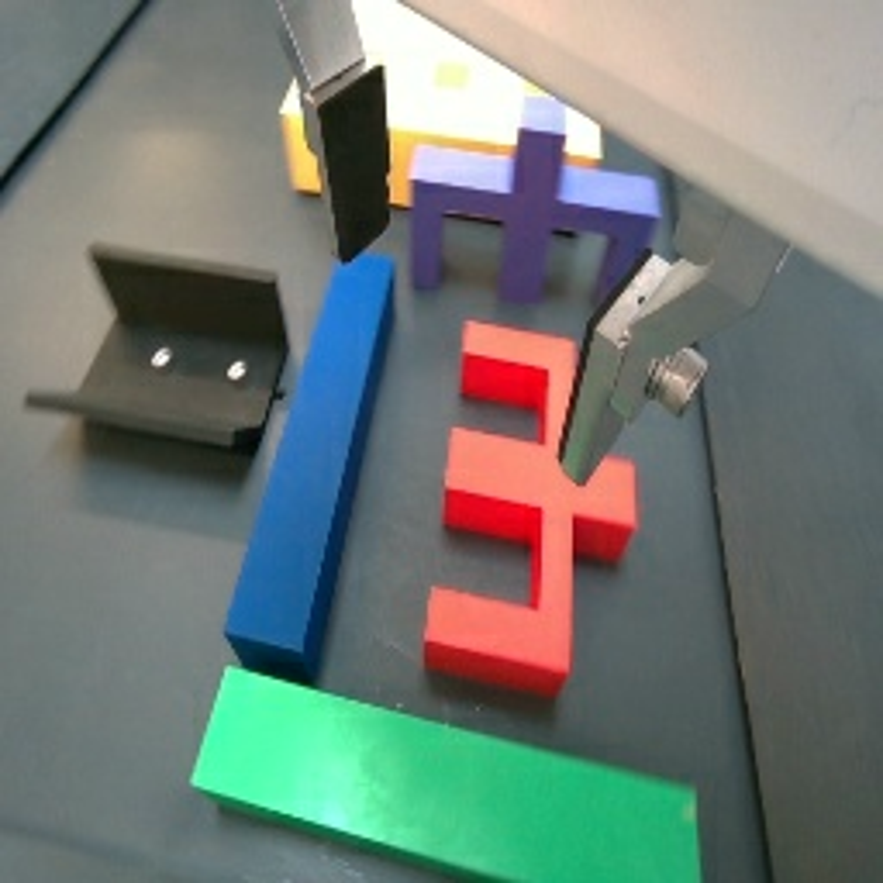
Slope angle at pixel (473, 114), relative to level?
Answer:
2 degrees
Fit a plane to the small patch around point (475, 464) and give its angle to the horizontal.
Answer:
1 degree
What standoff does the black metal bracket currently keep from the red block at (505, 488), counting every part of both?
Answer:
11.2 cm
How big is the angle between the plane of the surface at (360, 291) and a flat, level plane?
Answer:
1 degree
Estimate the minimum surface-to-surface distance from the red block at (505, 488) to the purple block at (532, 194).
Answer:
5.0 cm
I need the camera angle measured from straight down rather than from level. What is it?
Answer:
35 degrees
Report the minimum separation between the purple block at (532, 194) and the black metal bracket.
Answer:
9.4 cm
